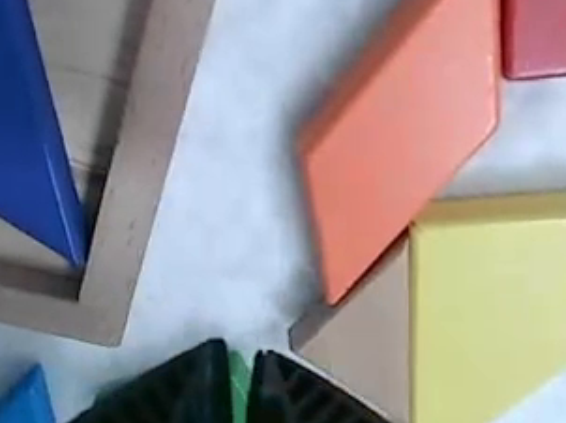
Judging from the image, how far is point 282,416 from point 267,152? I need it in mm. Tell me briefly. Straight-line distance, point 282,416 to point 267,152: 58 mm.
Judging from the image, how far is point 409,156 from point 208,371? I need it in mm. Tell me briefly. Straight-line distance, point 409,156 to point 208,371: 52 mm.
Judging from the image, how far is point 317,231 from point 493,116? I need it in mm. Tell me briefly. Straight-line distance, point 317,231 to point 493,116: 37 mm.
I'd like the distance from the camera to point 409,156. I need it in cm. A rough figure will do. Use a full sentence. From the lens, point 409,156 is about 15 cm away.
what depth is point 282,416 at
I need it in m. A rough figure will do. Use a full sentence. The range from the camera to point 282,416 is 0.11 m.
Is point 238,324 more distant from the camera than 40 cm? No.
